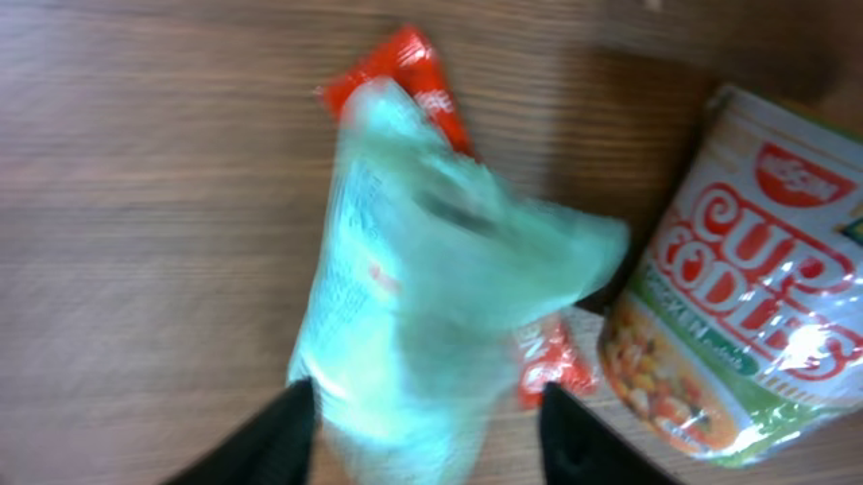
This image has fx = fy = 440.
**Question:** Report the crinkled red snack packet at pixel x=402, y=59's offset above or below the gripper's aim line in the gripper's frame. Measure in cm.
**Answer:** Move 6.6 centimetres up.

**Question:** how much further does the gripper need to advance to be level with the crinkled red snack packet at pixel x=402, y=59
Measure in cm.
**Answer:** Looks like 6.7 centimetres.

